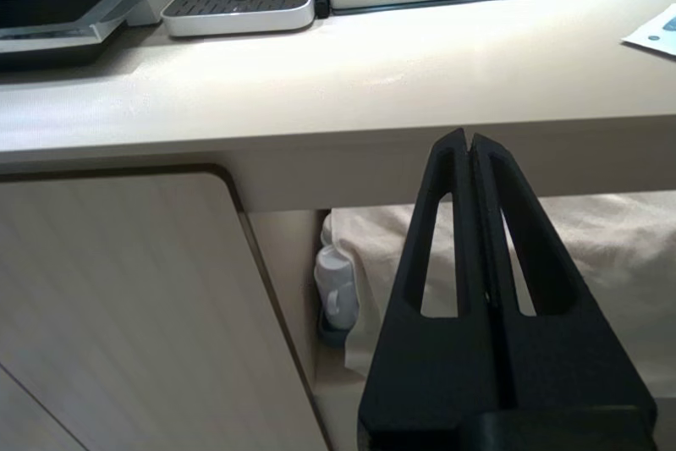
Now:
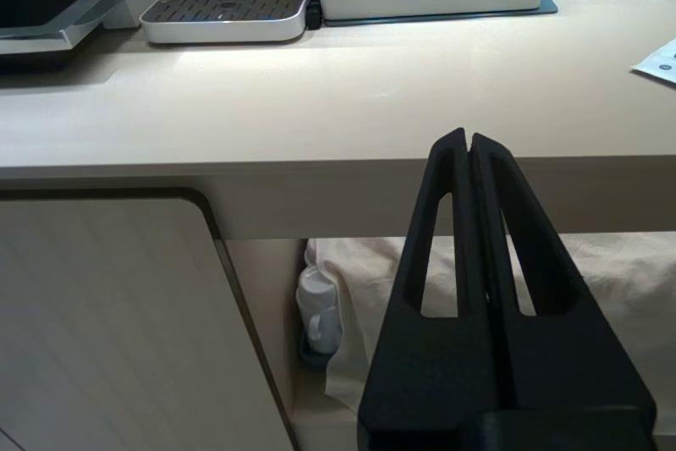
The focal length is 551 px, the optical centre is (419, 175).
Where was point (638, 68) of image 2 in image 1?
[628, 40]
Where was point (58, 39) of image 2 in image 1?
[89, 34]
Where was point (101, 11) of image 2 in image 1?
[125, 8]
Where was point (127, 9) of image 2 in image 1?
[148, 6]
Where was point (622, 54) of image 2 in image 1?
[614, 28]
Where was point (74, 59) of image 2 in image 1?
[103, 53]
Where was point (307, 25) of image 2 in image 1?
[316, 15]
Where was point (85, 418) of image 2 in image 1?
[121, 394]
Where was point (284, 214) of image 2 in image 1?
[302, 185]
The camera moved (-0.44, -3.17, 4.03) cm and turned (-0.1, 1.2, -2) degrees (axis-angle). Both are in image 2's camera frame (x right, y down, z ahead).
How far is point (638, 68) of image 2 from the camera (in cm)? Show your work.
Match in image 1: (628, 40)
Lens distortion: small
With the camera's turn undone = (628, 40) rotated by (0.1, -1.2, 2) degrees = (620, 47)
Shift in y = 47 − 68 = -21 px
Pixels from centre = 47 − 175 = -128 px
Depth = (focal length × move down − pixels from centre × move ahead) ÷ shift = (551 × (-3.17) − (-128) × 4.03) ÷ (-21) = (-1746.67 − (-515.84)) ÷ (-21) = -1230.83 ÷ (-21) = 58.6 cm
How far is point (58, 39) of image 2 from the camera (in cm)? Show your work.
Match in image 1: (89, 34)
Lens distortion: small
With the camera's turn undone = (89, 34) rotated by (0.1, -1.2, 2) degrees = (78, 19)
Shift in x = 78 − 58 = 20 px
Pixels from centre = 78 − 419 = -341 px
Depth = (focal length × move right − pixels from centre × move ahead) ÷ shift = (551 × (-0.44) − (-341) × 4.03) ÷ 20 = (-242.44 − (-1374.23)) ÷ 20 = 1131.79 ÷ 20 = 56.6 cm
